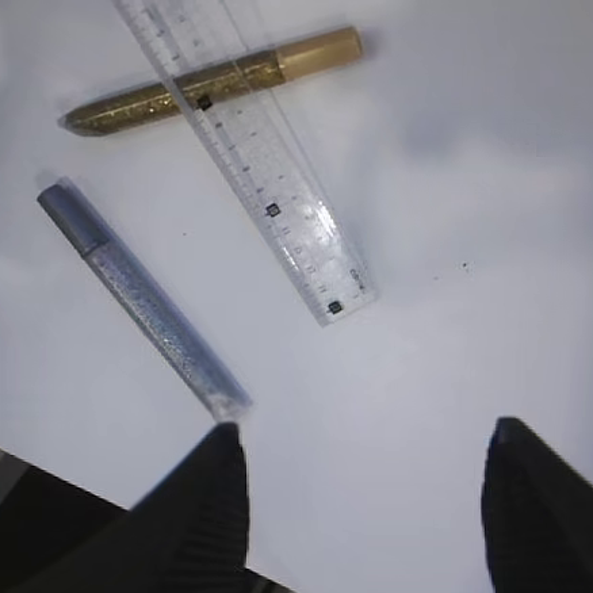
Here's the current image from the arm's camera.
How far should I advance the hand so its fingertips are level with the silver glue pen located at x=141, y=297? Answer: 17.3 centimeters more.
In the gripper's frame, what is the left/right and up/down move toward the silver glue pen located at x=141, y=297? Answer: Move 9.4 centimeters to the left and 4.8 centimeters down.
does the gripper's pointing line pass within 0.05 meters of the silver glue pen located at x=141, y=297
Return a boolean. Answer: false
